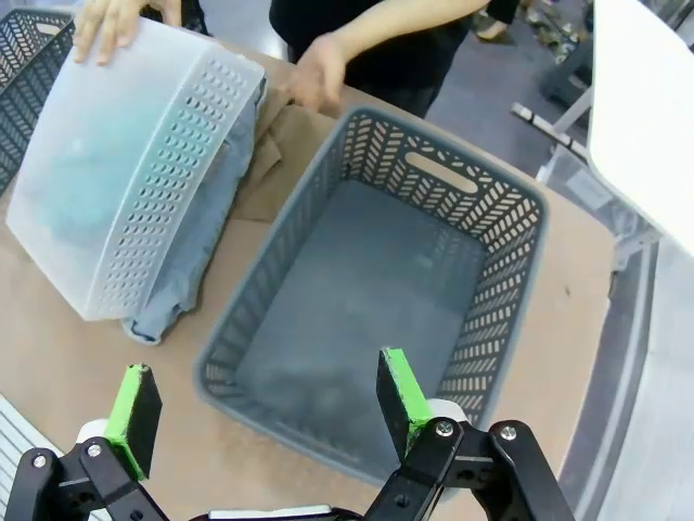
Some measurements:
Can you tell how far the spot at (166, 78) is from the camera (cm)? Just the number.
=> 26.7
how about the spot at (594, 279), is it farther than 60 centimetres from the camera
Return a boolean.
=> False
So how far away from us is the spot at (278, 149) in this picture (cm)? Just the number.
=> 44.1
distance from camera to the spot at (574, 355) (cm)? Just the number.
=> 39.3
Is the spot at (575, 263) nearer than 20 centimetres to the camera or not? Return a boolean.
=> False
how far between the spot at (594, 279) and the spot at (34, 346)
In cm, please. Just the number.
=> 75.6
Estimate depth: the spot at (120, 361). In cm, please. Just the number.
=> 40.8
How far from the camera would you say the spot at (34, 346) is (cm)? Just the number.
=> 41.9
